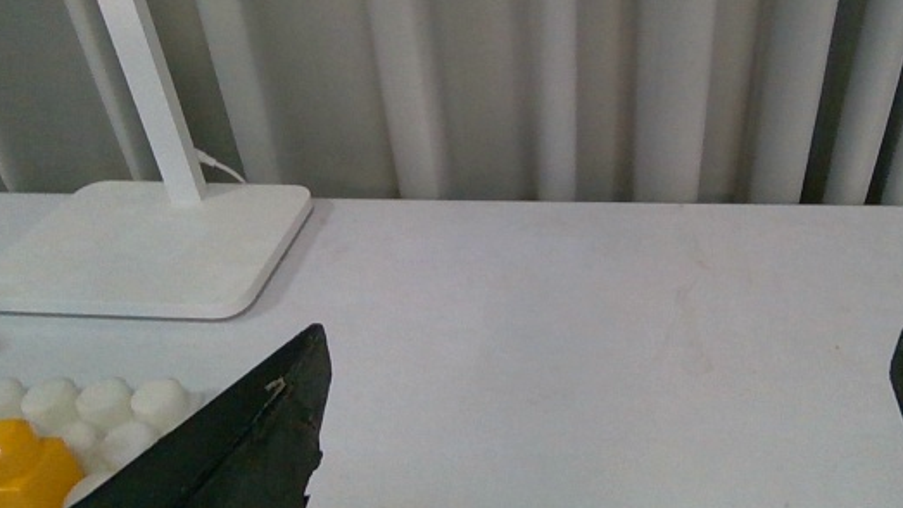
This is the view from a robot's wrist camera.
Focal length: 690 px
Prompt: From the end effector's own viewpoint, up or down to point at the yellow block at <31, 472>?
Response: Down

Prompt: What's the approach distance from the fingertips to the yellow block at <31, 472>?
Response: 5.1 inches

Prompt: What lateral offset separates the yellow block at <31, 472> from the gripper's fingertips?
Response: 9.6 inches left

